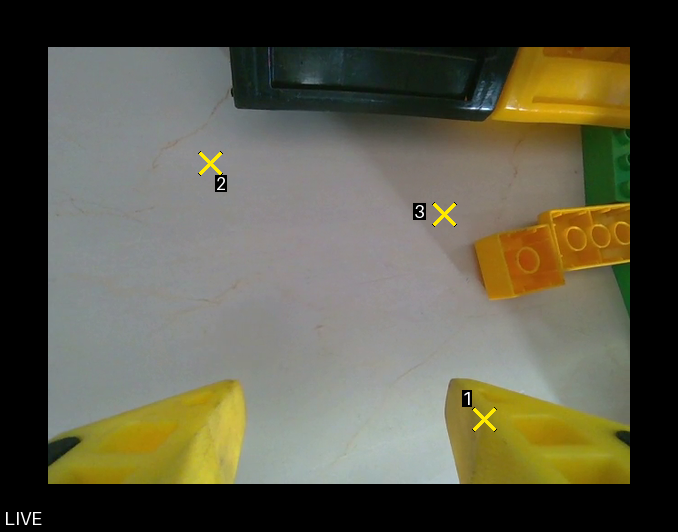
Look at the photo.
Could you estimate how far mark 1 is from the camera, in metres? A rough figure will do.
approximately 0.07 meters
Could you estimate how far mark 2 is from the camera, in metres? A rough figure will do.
approximately 0.17 meters
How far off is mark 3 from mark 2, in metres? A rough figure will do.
approximately 0.12 meters
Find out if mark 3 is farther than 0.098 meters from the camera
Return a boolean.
true
